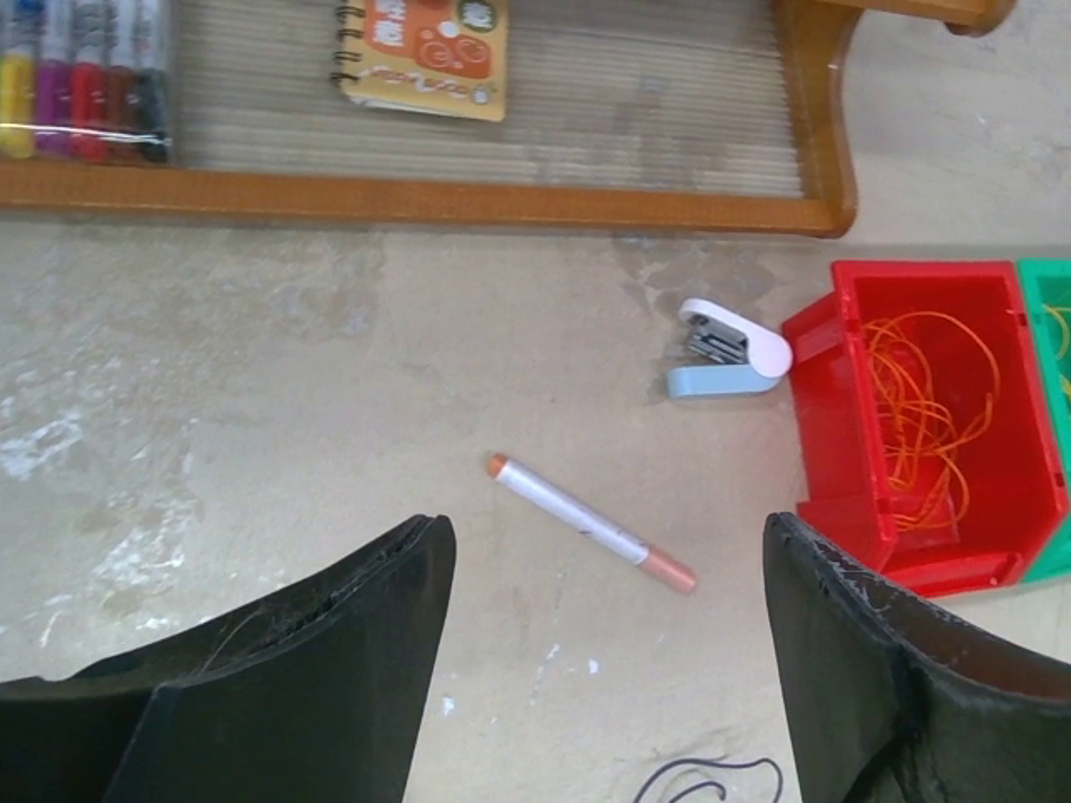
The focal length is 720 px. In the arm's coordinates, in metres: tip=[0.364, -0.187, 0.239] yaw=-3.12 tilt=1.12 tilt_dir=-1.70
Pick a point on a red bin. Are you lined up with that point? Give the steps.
Red bin: pixel (954, 539)
Where the gripper would land if lowered straight down: (482, 571)
Offset right in the picture ≈ 0.284 m
Offset up in the picture ≈ 0.025 m
Picture right, in the arm's axes = (cos(yaw), sin(yaw)) = (cos(-3.12), sin(-3.12)) = (-1.000, -0.022)
Picture up, in the arm's axes = (-sin(yaw), cos(yaw)) = (0.022, -1.000)
Move = offset right × picture right + offset up × picture up = 0.284 × (-1.000, -0.022) + 0.025 × (0.022, -1.000) = (-0.283, -0.031) m
Goal = tip + move = (0.364, -0.187) + (-0.283, -0.031) = (0.081, -0.218) m
Distance to move = √((-0.283)² + (-0.031)²) = 0.285 m
Lined up (within 0.02 m)? 0.285 ≥ 0.02, so no
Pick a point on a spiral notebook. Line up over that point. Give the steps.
Spiral notebook: pixel (422, 51)
Where the gripper would land if lowered straight down: (482, 571)
Offset right in the picture ≈ -0.052 m
Offset up in the picture ≈ 0.258 m
Picture right, in the arm's axes = (cos(yaw), sin(yaw)) = (cos(-3.12), sin(-3.12)) = (-1.000, -0.022)
Picture up, in the arm's axes = (-sin(yaw), cos(yaw)) = (0.022, -1.000)
Move = offset right × picture right + offset up × picture up = -0.052 × (-1.000, -0.022) + 0.258 × (0.022, -1.000) = (0.058, -0.257) m
Goal = tip + move = (0.364, -0.187) + (0.058, -0.257) = (0.422, -0.444) m
Distance to move = √(0.058² + (-0.257)²) = 0.263 m
Lined up before moving (within 0.02 m)? 0.263 ≥ 0.02, so no
